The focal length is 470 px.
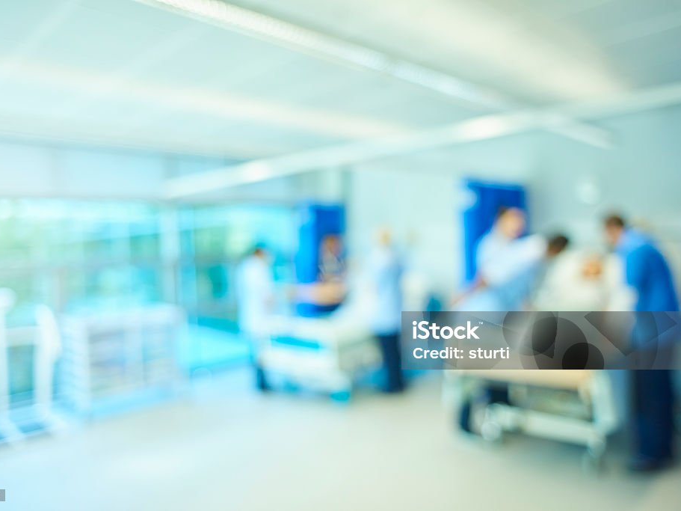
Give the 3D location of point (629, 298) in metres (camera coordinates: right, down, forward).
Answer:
(1.67, 0.25, 2.76)

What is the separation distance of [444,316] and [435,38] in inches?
65.6

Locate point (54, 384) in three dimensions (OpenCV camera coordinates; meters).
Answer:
(-2.13, 0.96, 3.42)

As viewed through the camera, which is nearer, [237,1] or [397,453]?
[237,1]

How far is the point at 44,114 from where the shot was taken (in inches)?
129

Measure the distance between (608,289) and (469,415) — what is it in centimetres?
157

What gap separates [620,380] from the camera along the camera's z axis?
9.27ft

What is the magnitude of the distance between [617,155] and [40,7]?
13.3 ft

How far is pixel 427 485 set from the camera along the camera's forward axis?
2.27 meters

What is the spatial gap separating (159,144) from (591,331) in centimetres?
258

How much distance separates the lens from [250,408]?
3761mm

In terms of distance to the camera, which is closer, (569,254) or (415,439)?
(415,439)

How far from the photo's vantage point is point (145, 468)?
88.4 inches

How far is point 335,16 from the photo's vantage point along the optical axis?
2.23 meters

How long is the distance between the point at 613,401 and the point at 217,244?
13.3 feet

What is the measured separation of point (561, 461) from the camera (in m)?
2.71

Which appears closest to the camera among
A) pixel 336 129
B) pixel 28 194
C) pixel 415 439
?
pixel 28 194

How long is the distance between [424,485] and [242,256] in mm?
3725

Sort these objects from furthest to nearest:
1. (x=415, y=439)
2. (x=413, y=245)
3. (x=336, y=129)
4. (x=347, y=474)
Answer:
(x=413, y=245) → (x=336, y=129) → (x=415, y=439) → (x=347, y=474)

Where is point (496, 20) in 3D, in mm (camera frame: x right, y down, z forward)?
(791, -1190, 2398)

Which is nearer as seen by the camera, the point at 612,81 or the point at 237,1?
the point at 237,1

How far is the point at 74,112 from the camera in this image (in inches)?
132

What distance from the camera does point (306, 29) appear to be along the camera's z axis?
6.96 ft
